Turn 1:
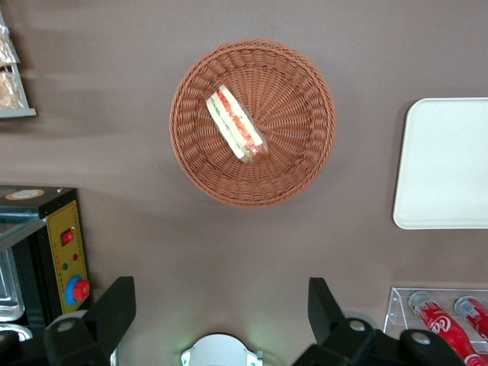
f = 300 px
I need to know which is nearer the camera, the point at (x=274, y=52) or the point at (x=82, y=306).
the point at (x=274, y=52)
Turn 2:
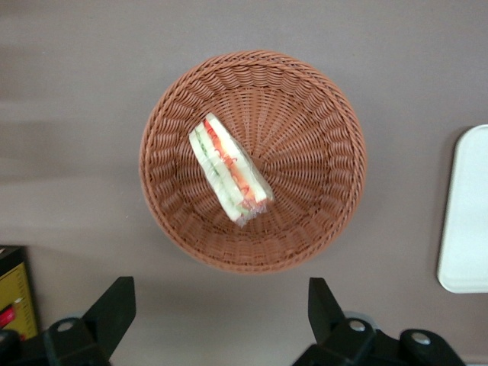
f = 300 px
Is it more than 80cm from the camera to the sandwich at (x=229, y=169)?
nope
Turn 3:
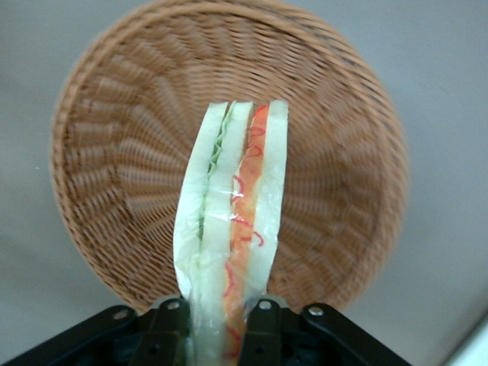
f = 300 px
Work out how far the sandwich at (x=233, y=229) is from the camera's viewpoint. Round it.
13cm
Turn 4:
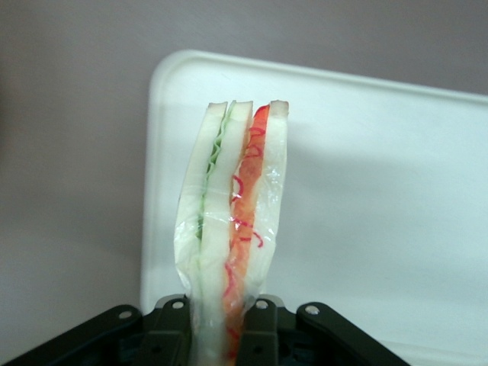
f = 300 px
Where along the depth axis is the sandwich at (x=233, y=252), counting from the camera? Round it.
13cm
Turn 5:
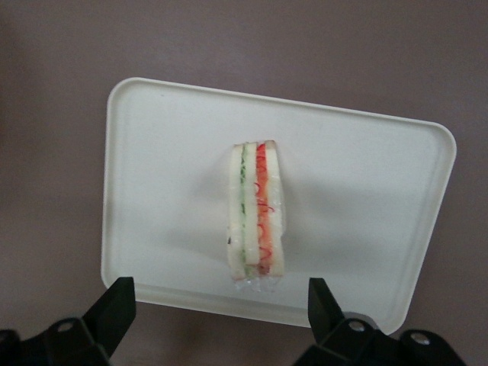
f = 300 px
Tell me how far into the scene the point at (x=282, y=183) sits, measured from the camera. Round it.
34cm
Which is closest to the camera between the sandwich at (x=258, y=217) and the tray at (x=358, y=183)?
the sandwich
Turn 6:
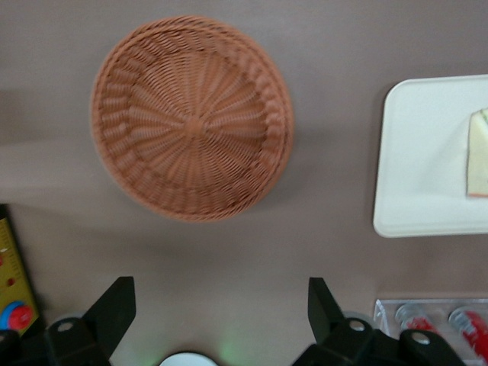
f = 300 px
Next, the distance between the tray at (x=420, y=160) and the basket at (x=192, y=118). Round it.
38cm
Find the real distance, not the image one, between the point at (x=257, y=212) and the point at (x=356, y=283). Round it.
25cm
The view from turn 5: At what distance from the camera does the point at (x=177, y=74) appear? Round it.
32cm
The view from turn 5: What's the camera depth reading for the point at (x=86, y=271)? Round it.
38cm
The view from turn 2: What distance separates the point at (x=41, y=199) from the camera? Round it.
45cm
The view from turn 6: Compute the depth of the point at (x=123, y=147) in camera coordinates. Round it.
47cm
